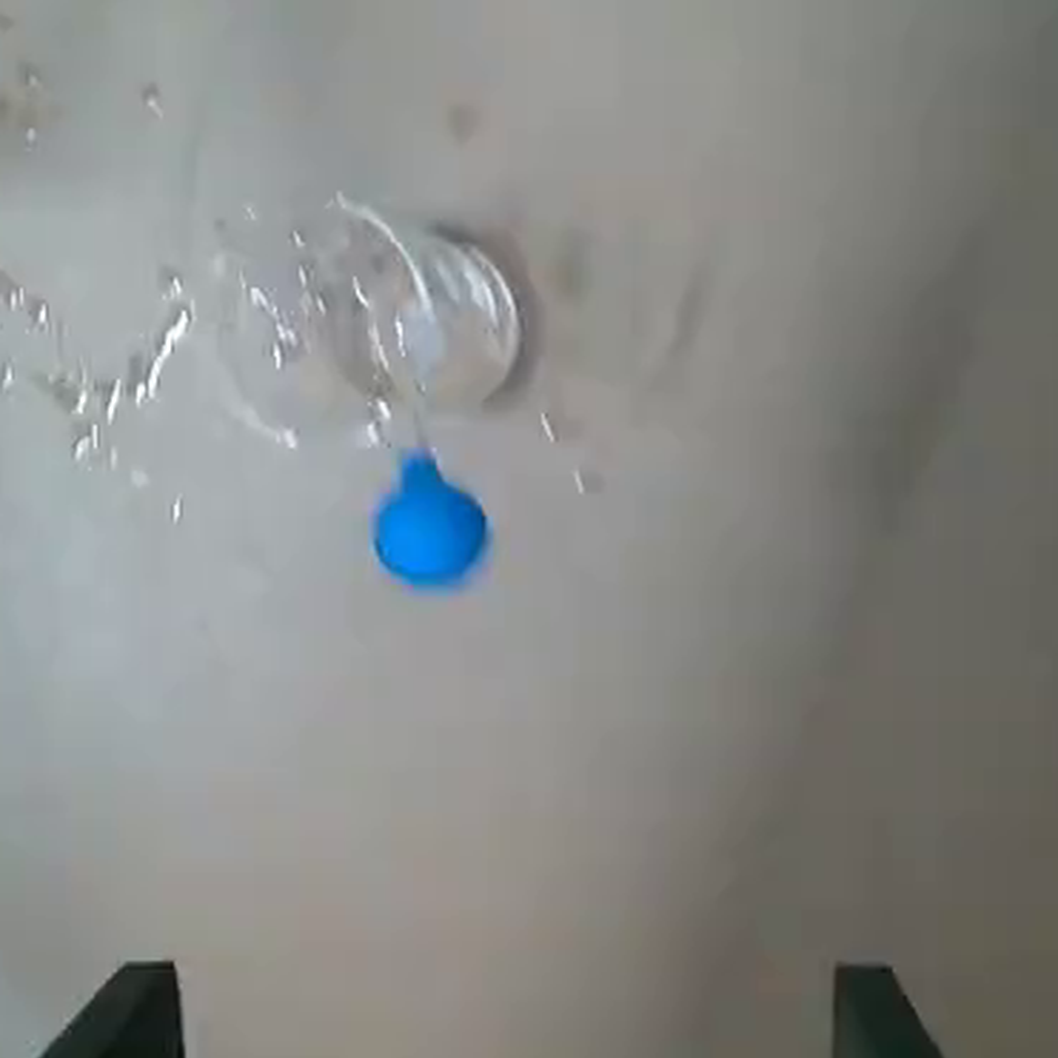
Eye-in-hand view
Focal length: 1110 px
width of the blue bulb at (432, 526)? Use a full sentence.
The blue bulb at (432, 526) is roughly 3.4 cm across.

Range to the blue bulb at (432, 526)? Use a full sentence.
The blue bulb at (432, 526) is at a depth of 32.3 cm.

